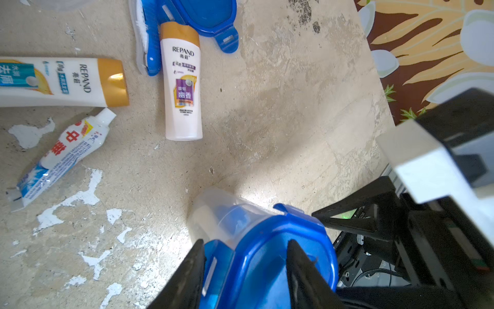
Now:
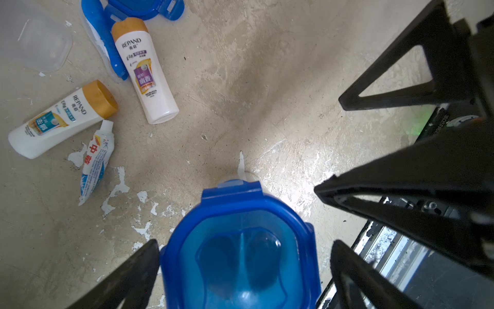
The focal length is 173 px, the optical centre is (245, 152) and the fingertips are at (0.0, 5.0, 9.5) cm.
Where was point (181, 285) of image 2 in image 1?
out of view
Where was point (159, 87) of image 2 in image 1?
[195, 108]
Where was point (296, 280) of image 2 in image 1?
out of view
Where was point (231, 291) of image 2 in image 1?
out of view
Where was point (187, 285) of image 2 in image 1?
out of view
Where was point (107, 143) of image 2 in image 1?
[97, 136]
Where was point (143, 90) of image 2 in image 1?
[179, 104]
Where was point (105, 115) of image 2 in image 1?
[112, 104]
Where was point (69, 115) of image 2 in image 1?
[62, 83]
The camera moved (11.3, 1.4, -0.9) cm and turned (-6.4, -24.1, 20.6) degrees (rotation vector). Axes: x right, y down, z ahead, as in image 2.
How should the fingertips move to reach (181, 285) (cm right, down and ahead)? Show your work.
In image 1: out of view, so can't triangulate
Depth ≈ 9.5 cm
Right of the camera ≈ -3.5 cm
Down from the camera ≈ 6.8 cm
From the fingertips = (right, down, depth) - fingertips = (-3.5, 6.8, 9.5) - (0.0, 5.0, 9.5) = (-3.5, 1.8, 0.0) cm
Between the fingers? maybe
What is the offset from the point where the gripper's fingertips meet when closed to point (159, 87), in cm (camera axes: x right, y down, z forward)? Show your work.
In image 1: (195, 108)
Lens distortion: small
Without the rotation = (195, 108) rotated by (6.4, 24.1, -20.6) degrees = (252, 97)
Parallax in x = 252 - 159 = 93 px
Pixels from centre = 252 - 245 = 7 px
Depth = (focal length × move right - pixels from centre × move ahead) / parallax = (173 × 11.3 - 7 × (-0.9)) / 93 = (1954.9 - (-6.3)) / 93 = 1961.2 / 93 = 21.1 cm
Right of the camera ≈ -10.5 cm
Down from the camera ≈ -7.5 cm
From the fingertips = (right, down, depth) - fingertips = (-10.5, -7.5, 21.1) - (0.0, 5.0, 9.5) = (-10.5, -12.5, 11.6) cm
Between the fingers? no
